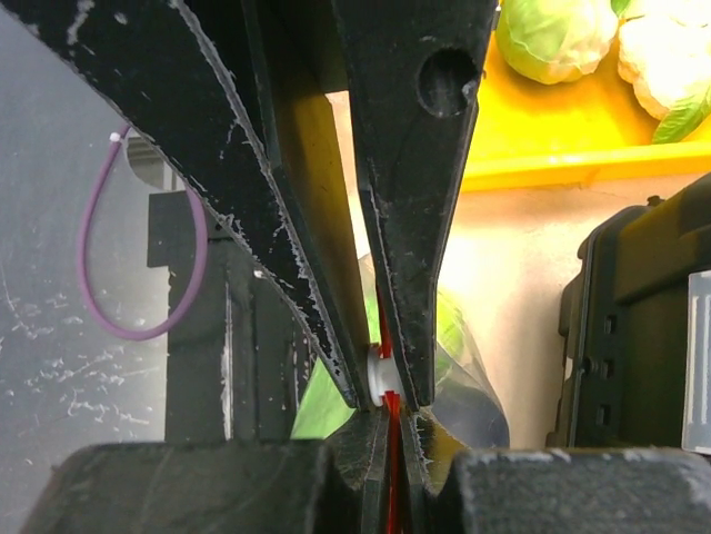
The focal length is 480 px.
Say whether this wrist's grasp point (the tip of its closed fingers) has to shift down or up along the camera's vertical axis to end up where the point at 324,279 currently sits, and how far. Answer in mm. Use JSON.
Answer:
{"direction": "up", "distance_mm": 35}

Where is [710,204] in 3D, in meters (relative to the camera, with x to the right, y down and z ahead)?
(0.149, -0.026, 0.187)

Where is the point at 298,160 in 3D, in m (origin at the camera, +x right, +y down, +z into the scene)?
(-0.009, -0.018, 0.082)

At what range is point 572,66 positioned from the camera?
0.381m

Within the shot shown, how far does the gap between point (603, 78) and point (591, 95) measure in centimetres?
2.1

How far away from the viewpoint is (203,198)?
77 millimetres

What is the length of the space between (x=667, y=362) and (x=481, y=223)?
0.225m

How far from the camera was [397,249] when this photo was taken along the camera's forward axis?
8.1 cm

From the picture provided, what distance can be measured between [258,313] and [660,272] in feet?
0.950

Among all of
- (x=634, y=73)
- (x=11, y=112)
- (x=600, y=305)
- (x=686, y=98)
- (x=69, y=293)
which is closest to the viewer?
(x=600, y=305)

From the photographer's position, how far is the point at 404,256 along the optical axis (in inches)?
3.24

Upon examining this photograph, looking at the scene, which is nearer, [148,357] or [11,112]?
[148,357]

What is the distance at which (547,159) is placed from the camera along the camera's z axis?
1.139 ft

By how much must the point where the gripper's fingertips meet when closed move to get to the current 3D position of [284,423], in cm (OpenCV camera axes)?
(-6.5, 8.1, 22.6)

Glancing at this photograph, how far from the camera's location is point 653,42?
355 mm

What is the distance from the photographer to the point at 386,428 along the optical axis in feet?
0.319

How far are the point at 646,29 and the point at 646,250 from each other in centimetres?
23.7

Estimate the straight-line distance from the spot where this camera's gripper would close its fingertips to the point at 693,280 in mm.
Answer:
136

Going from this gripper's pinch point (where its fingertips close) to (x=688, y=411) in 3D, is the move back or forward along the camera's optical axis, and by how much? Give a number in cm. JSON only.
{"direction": "forward", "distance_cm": 2.5}

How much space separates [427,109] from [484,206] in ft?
1.179

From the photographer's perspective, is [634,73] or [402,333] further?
[634,73]

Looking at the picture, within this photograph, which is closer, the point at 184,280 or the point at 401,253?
the point at 401,253

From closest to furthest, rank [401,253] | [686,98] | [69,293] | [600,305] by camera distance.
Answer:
1. [401,253]
2. [600,305]
3. [686,98]
4. [69,293]

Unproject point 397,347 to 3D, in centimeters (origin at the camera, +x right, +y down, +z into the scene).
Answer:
(0.9, 1.7, 9.8)

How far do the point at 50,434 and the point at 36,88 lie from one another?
0.312 m

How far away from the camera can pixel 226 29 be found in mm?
63

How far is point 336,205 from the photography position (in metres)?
0.108
